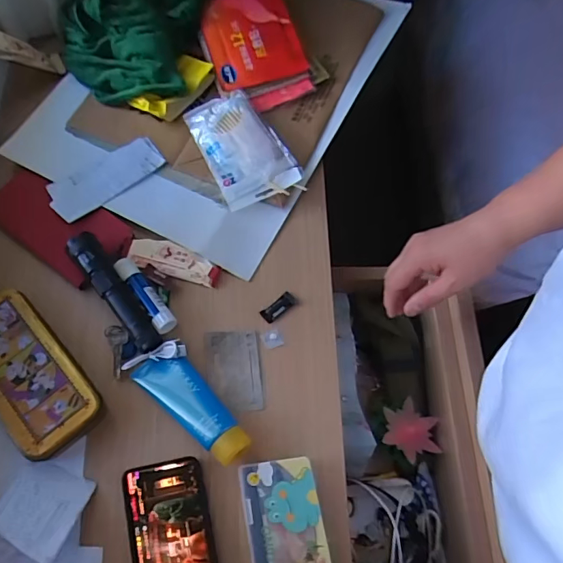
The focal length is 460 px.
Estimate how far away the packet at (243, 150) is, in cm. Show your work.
Endpoints: (218, 97), (268, 198)
Physical span: about 14.2 cm
Span in the image = sqrt((268 - 218)^2 + (198 - 97)^2) = 113 px
Distance from the camera = focal length * physical span / span in the image = 460 * 14.2 / 113 = 57.8 cm
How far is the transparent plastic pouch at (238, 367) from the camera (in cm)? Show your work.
Endpoints: (235, 331), (235, 412)
Physical span: about 8.9 cm
Span in the image = 412 - 331 = 81 px
Distance from the camera = focal length * physical span / span in the image = 460 * 8.9 / 81 = 50.5 cm
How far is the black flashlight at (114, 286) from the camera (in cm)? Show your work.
Endpoints: (75, 235), (153, 350)
Physical span: about 15.4 cm
Span in the image = sqrt((153 - 75)^2 + (350 - 235)^2) = 139 px
Distance from the camera = focal length * physical span / span in the image = 460 * 15.4 / 139 = 51.0 cm
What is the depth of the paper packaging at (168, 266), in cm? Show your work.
Endpoints: (129, 247), (220, 276)
Physical span: about 11.3 cm
Span in the image = sqrt((220 - 129)^2 + (276 - 247)^2) = 96 px
Distance from the camera = focal length * physical span / span in the image = 460 * 11.3 / 96 = 54.1 cm
